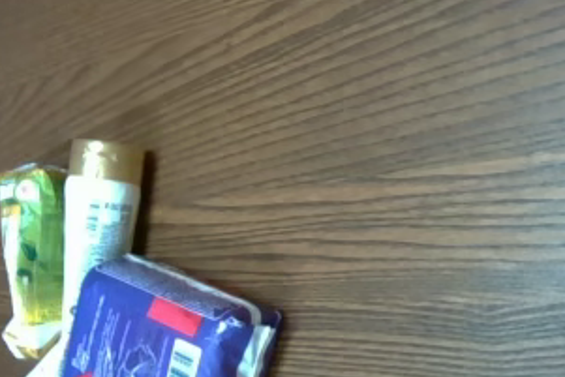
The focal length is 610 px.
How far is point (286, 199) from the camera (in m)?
0.37
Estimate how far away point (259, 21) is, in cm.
39.0
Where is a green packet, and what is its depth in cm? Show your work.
Pixel: (32, 182)
Edge pixels: (31, 164), (31, 357)
Span in the image = 357 - 164 = 193 px
Actual span ≈ 13.4 cm
Depth = focal length × actual span / span in the image = 610 × 13.4 / 193 = 42.4 cm
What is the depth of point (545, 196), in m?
0.29
